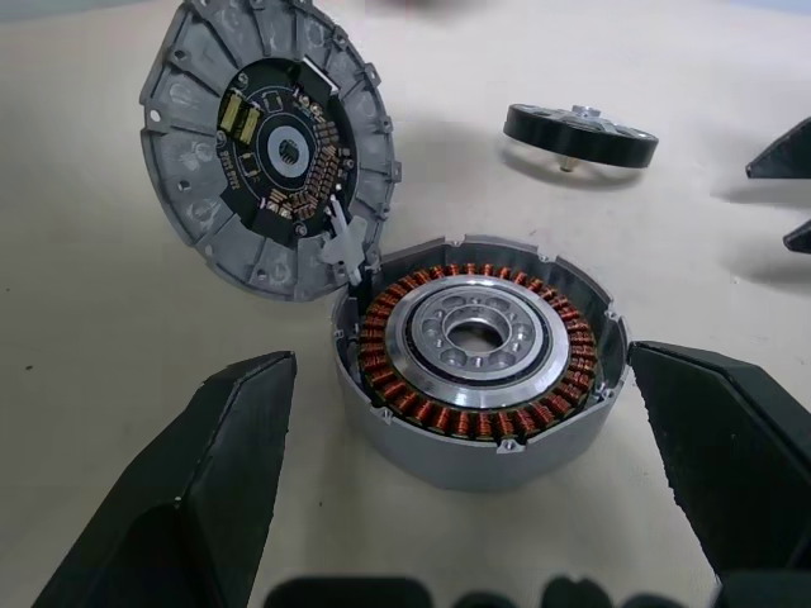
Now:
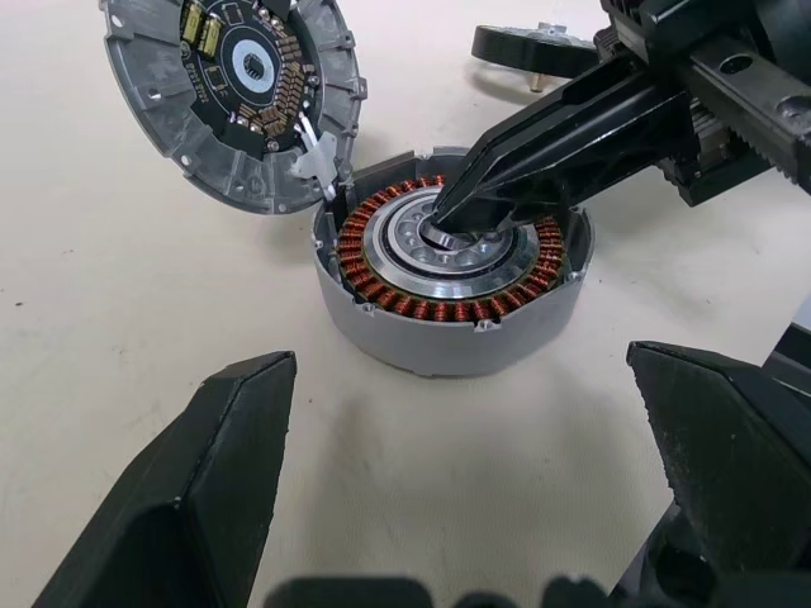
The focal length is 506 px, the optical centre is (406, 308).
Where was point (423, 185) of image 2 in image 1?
[453, 273]
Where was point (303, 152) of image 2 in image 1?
[331, 237]
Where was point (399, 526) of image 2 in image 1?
out of view
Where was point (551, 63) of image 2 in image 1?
[584, 148]
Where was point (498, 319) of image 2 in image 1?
[523, 439]
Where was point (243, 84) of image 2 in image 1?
[277, 169]
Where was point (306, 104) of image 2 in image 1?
[338, 187]
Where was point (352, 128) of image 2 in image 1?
[384, 212]
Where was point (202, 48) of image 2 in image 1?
[238, 136]
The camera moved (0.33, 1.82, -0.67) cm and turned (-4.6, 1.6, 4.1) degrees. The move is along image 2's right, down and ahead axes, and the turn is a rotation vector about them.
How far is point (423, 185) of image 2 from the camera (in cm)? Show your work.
Same point in image 1: (453, 273)
Lens distortion: small
Corrected for the turn = (453, 273) rotated by (4.6, -1.6, -4.1) degrees = (435, 229)
Shift in y = 229 - 185 = 44 px
Pixels from centre = 229 - 308 = -79 px
Depth = (focal length * move down - pixels from centre * move ahead) / shift = (506 * 1.82 - (-79) * (-0.67)) / 44 = (920.92 - 52.93) / 44 = 867.99 / 44 = 19.7 cm
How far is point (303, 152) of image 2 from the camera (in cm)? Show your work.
Same point in image 1: (331, 237)
Lens distortion: small
Corrected for the turn = (331, 237) rotated by (4.6, -1.6, -4.1) degrees = (309, 201)
Shift in y = 201 - 152 = 49 px
Pixels from centre = 201 - 308 = -107 px
Depth = (focal length * move down - pixels from centre * move ahead) / shift = (506 * 1.82 - (-107) * (-0.67)) / 49 = (920.92 - 71.69) / 49 = 849.23 / 49 = 17.3 cm
